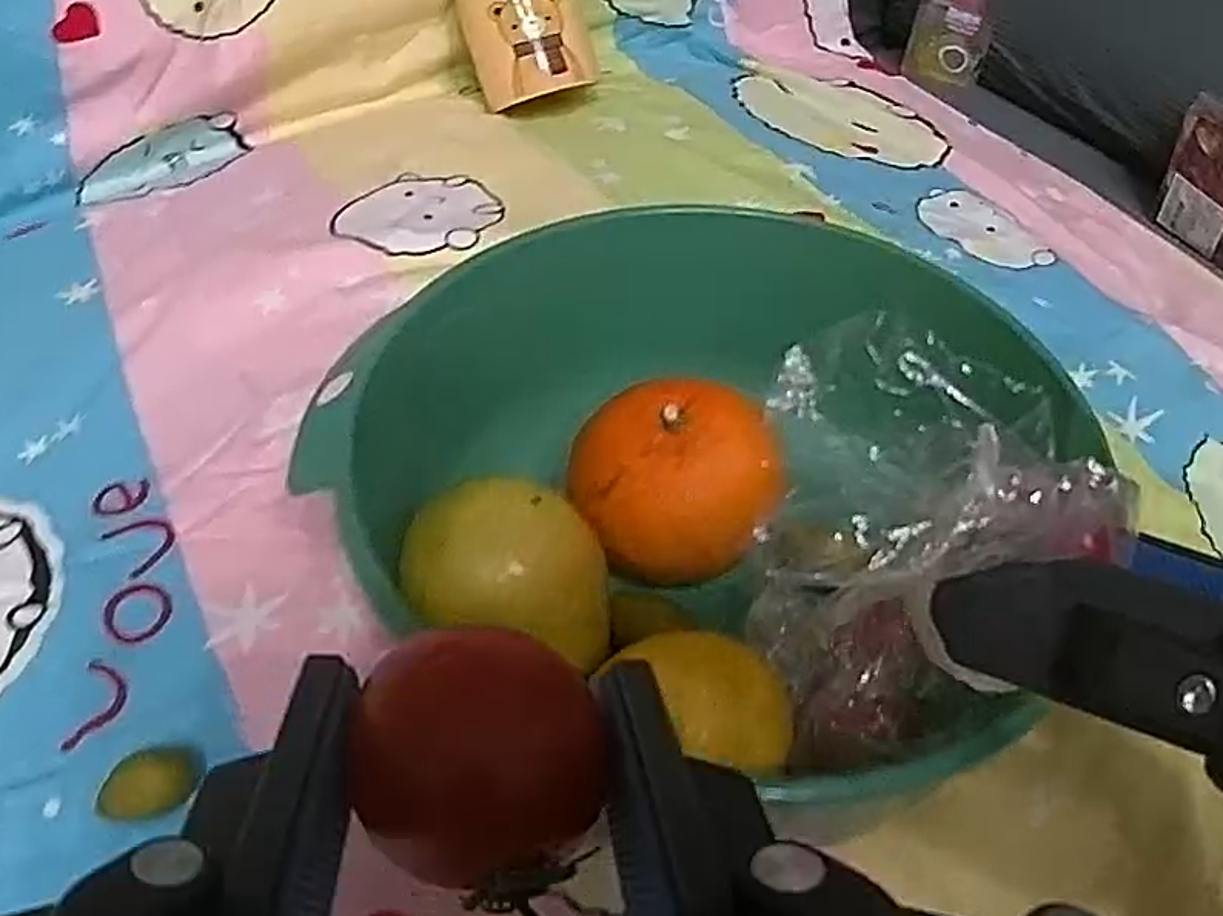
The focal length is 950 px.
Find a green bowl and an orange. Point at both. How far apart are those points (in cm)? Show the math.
Green bowl: pixel (489, 370), depth ≈ 29.2 cm
Orange: pixel (678, 474), depth ≈ 25.9 cm
Offset in the image plane ≈ 6.1 cm
Depth offset = 29.2 − 25.9 = 3.3 cm
Total distance = √(offset in the image plane² + depth offset²) = √(6.1² + 3.3²) = 6.9 cm
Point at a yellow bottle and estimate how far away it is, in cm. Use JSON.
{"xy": [532, 50], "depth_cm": 49.3}
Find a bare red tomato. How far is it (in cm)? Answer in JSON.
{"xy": [481, 759], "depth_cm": 10.2}
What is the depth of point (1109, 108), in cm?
57.4
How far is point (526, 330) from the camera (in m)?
0.299
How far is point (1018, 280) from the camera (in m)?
0.429
